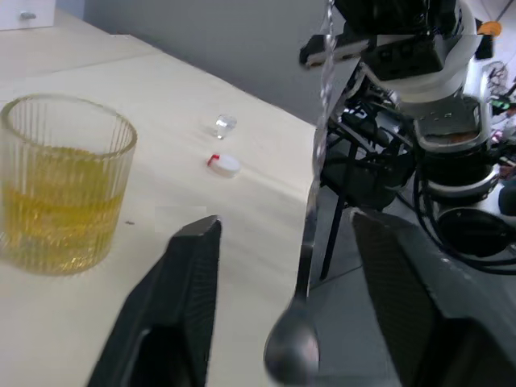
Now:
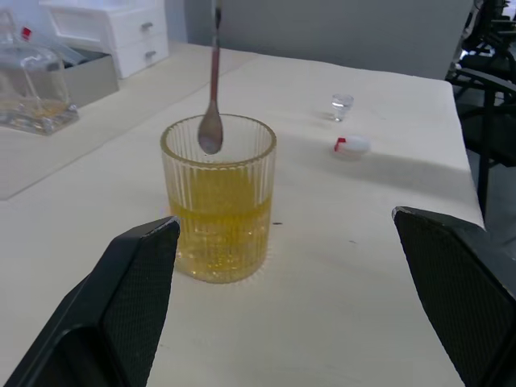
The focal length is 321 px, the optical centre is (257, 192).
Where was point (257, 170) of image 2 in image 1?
[112, 166]
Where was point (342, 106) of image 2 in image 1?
[225, 125]
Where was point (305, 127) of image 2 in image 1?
[185, 137]
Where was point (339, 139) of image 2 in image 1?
[214, 156]
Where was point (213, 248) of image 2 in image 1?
[48, 238]
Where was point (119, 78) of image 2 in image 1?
out of view
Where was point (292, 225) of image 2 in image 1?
[147, 228]
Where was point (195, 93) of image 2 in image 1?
[77, 73]
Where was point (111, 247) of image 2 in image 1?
on the gripper
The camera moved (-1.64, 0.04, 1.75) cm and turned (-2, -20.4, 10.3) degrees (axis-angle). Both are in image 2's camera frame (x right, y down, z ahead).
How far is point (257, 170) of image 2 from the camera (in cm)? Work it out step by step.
Same point in image 1: (112, 166)
Lens distortion: small
With the camera's turn undone = (112, 166) rotated by (2, 20.4, -10.3) degrees = (231, 172)
Parallax in x = 231 - 257 = -26 px
Pixels from centre = 231 - 257 = -26 px
Depth = (focal length * move right - pixels from centre * move ahead) / parallax = (321 * (-1.64) - (-26) * 1.75) / (-26) = (-526.44 - (-45.5)) / (-26) = -480.94 / (-26) = 18.5 cm
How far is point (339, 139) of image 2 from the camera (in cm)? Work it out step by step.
Same point in image 1: (214, 156)
Lens distortion: small
With the camera's turn undone = (214, 156) rotated by (2, 20.4, -10.3) degrees = (322, 142)
Parallax in x = 322 - 339 = -17 px
Pixels from centre = 322 - 257 = 65 px
Depth = (focal length * move right - pixels from centre * move ahead) / parallax = (321 * (-1.64) - 65 * 1.75) / (-17) = (-526.44 - 113.75) / (-17) = -640.19 / (-17) = 37.7 cm
